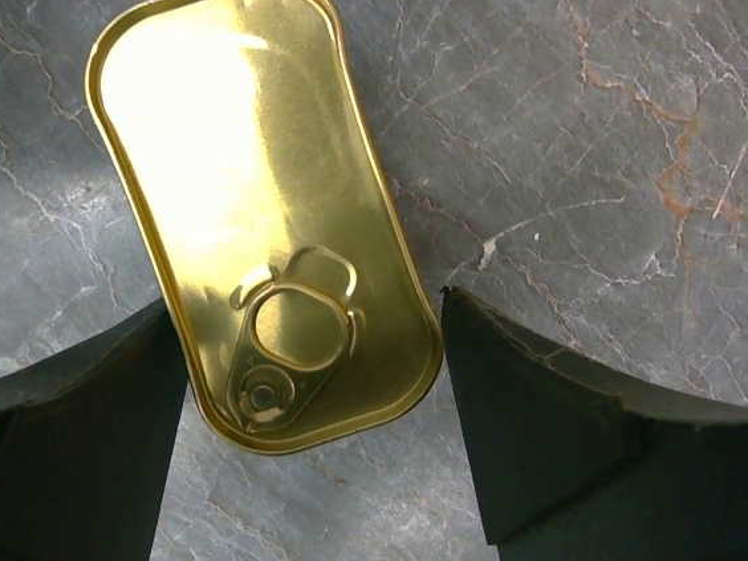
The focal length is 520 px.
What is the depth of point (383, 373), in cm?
11.5
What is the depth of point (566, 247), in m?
0.163
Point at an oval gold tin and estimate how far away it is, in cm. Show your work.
Pixel: (222, 97)
Opposite edges: (149, 250), (381, 173)
Span in pixels = √((381 − 149)² + (250 − 173)²) = 244 px
Real span ≈ 5.2 cm
Depth = focal length × real span / span in pixels = 520 × 5.2 / 244 = 11.1 cm
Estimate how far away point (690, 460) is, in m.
0.051
